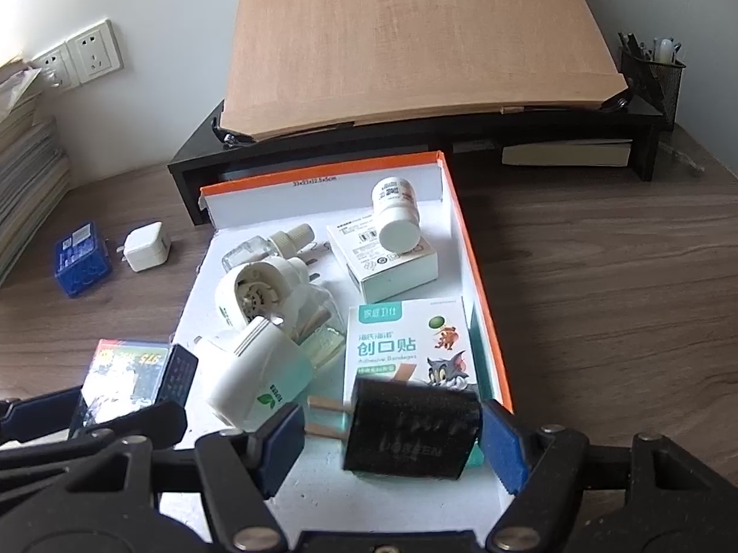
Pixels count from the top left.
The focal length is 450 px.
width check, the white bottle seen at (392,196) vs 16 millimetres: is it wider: yes
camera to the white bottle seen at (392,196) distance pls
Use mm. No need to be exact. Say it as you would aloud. three hundred three millimetres
